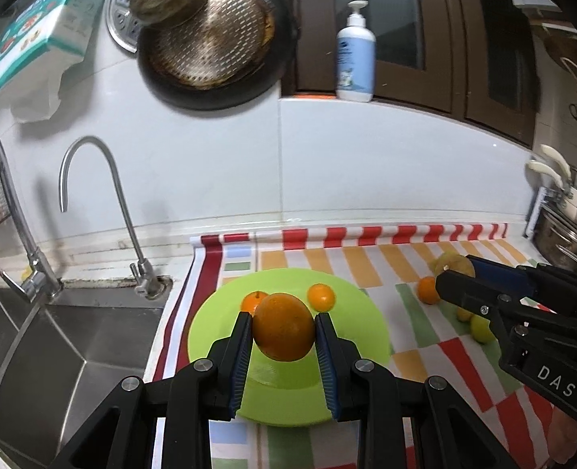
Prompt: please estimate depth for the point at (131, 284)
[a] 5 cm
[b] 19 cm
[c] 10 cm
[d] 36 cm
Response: d

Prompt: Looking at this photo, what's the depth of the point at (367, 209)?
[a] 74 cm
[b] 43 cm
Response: b

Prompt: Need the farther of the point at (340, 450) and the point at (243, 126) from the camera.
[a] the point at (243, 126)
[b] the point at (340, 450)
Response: a

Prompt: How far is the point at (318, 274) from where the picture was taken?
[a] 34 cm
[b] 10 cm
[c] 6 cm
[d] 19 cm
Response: a

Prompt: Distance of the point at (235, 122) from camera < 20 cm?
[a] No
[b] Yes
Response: a

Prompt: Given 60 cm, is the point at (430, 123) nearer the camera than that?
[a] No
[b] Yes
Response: b

